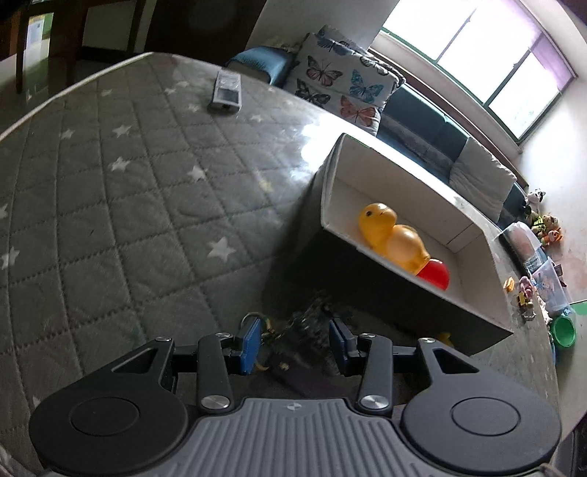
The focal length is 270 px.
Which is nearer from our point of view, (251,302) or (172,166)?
(251,302)

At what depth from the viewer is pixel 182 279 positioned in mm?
197

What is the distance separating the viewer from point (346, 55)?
1203 millimetres

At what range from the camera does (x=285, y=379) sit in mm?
188

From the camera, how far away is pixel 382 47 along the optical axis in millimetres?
1718

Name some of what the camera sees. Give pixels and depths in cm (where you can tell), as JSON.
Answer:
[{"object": "red ball", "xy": [435, 273], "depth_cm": 29.7}, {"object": "remote control", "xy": [226, 92], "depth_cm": 36.9}, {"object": "green bowl", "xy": [563, 330]}, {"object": "butterfly cushion", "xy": [341, 88], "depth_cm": 130.3}, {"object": "spiky toy", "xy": [312, 323], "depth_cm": 20.9}, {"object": "grey box", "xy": [473, 308]}]

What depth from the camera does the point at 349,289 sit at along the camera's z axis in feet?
0.753

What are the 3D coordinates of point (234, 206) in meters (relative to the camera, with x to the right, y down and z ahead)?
(-0.060, -0.051, 0.260)

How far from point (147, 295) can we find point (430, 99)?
2.333 meters

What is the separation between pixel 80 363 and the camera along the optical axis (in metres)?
0.129

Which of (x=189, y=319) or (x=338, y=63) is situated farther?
(x=338, y=63)

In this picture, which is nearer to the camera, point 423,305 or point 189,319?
point 189,319

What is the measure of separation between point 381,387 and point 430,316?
0.648ft

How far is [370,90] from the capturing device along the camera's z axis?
1310mm

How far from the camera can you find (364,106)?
135.5cm

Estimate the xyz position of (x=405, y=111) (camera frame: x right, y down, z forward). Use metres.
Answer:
(0.752, -1.001, 1.552)

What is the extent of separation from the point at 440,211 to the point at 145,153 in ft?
1.290

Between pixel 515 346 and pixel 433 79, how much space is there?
7.999ft
